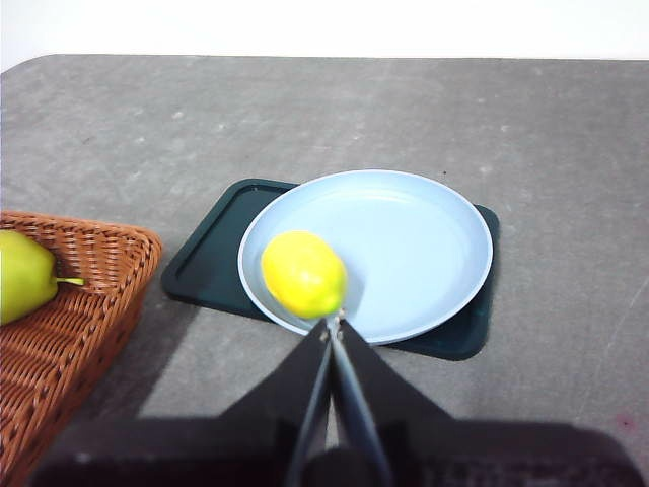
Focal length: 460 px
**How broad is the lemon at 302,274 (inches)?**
2.7 inches

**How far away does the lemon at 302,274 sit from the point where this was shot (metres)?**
0.306 metres

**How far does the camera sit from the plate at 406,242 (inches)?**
15.2 inches

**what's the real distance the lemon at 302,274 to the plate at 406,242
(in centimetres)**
11.7 centimetres

